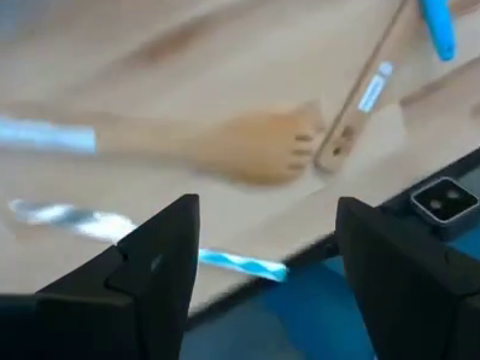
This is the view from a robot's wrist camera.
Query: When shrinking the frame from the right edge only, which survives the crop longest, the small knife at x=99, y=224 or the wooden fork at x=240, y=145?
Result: the small knife
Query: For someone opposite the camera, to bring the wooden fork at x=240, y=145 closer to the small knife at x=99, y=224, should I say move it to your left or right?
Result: right
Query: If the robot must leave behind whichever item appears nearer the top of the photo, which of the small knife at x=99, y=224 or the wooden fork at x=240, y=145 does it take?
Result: the small knife
